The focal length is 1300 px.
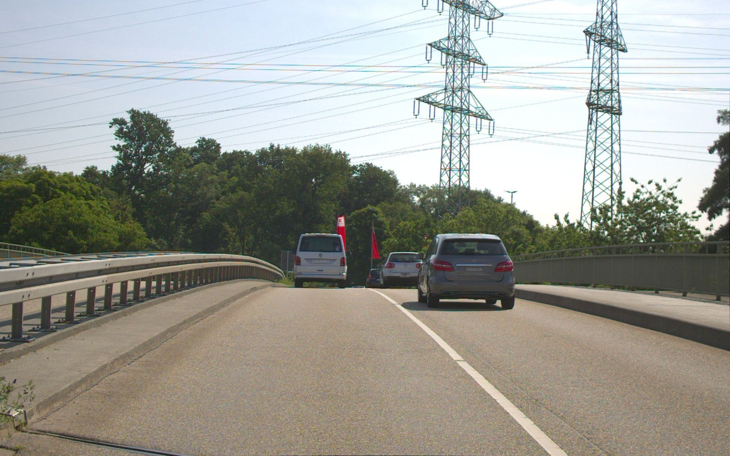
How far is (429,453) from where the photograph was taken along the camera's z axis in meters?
8.26

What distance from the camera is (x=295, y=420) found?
9.65m

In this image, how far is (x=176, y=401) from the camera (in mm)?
10329

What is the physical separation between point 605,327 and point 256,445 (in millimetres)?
12724

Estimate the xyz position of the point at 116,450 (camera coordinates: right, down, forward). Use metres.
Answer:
(-1.50, 1.37, 7.94)

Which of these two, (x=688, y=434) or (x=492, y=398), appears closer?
(x=688, y=434)

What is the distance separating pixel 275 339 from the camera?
16563 millimetres

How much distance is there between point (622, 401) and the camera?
11181 millimetres

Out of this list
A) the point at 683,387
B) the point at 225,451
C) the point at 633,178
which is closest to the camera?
the point at 225,451

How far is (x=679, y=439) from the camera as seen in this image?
9090mm

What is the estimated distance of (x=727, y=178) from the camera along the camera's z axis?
117 feet

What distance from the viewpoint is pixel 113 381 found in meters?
11.6

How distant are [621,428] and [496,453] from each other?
155cm

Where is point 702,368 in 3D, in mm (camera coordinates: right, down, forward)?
(3622, 1538, 13870)

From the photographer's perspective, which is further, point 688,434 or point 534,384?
point 534,384

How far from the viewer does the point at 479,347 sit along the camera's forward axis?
52.6 feet

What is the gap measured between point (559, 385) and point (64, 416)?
4.95 metres

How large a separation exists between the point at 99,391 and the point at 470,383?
347cm

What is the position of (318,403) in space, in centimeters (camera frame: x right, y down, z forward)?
(-36, 145, 1052)

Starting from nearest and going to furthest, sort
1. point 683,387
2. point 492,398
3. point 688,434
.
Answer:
point 688,434, point 492,398, point 683,387

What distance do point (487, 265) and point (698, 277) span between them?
6.33m

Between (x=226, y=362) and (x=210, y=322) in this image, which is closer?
(x=226, y=362)

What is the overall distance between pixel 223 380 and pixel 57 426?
3.02m
